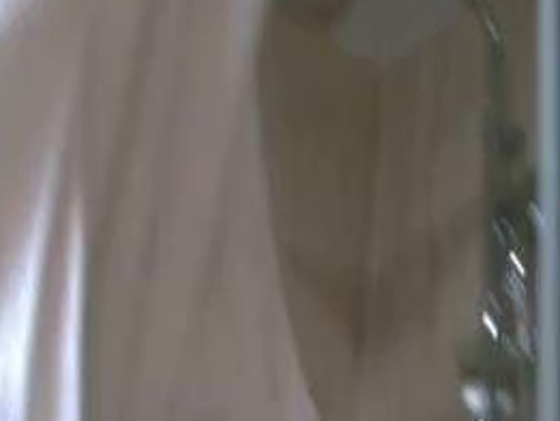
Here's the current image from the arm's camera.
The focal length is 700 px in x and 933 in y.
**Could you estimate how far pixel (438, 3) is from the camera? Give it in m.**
Around 1.49 m.

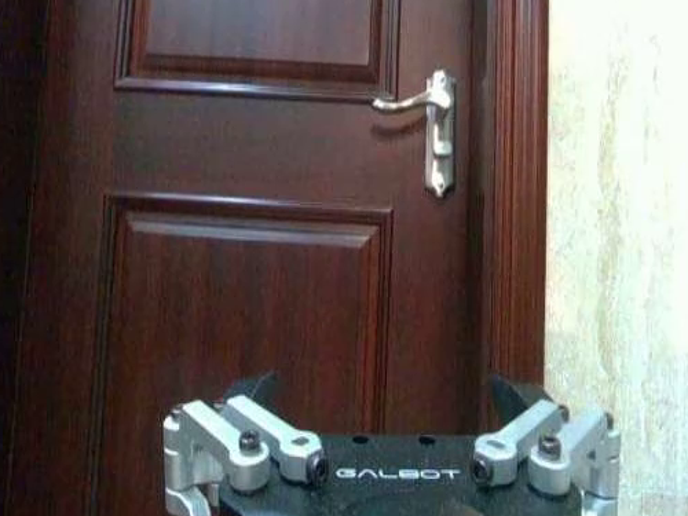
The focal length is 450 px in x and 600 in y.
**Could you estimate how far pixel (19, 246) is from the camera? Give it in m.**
Around 0.68 m.

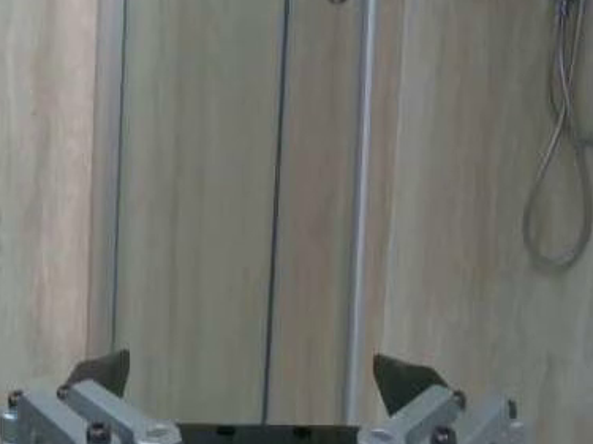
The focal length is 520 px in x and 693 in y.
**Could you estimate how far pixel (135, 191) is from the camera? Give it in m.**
Around 0.78 m.

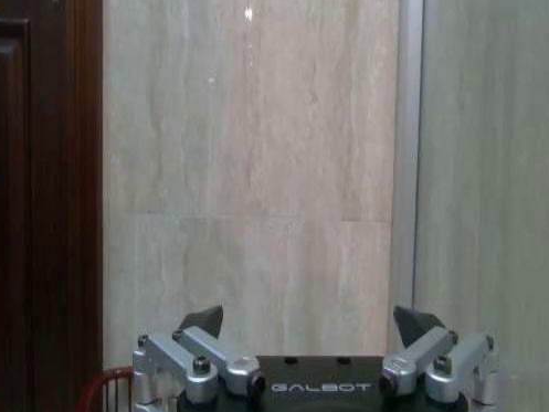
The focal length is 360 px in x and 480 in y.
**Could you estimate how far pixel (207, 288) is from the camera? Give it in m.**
Around 0.63 m.

